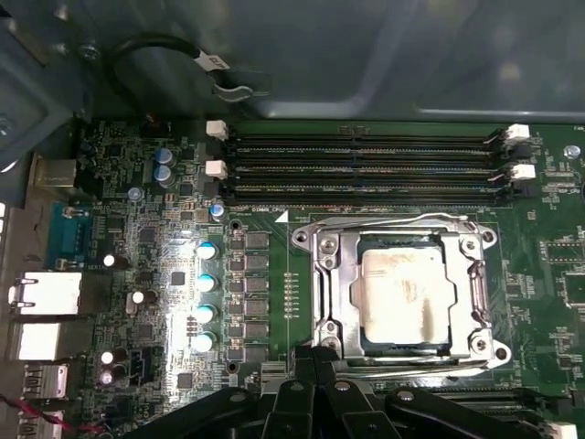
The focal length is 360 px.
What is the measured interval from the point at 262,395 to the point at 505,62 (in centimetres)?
15.9

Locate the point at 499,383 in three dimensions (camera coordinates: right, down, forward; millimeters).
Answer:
(98, 75, 168)

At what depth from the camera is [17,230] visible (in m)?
0.144

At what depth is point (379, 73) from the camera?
0.516ft

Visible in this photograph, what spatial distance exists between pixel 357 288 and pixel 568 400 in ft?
0.322

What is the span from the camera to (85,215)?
0.175 m

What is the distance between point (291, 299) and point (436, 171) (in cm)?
9.9

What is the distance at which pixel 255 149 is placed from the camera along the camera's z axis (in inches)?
7.29

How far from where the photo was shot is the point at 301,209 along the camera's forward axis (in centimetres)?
18.1

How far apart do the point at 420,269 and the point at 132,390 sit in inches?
5.63

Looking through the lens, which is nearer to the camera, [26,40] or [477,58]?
[26,40]

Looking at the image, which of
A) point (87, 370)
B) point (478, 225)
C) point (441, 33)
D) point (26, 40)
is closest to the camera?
point (26, 40)

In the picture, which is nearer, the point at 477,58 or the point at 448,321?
the point at 477,58

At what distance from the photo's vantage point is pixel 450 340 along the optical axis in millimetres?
165

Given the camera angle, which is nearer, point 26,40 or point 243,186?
point 26,40

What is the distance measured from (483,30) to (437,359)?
13.7 cm

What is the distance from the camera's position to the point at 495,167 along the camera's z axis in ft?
0.605

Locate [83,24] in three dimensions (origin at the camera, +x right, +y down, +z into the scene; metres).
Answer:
(-0.072, -0.069, 0.125)

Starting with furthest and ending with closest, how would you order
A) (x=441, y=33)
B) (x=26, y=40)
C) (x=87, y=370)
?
(x=87, y=370) > (x=441, y=33) > (x=26, y=40)

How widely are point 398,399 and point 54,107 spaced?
15.1 centimetres

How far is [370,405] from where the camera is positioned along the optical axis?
10.4 cm

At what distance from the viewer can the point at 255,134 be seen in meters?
0.184

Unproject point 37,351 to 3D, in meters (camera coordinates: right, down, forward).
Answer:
(-0.097, 0.049, 0.138)
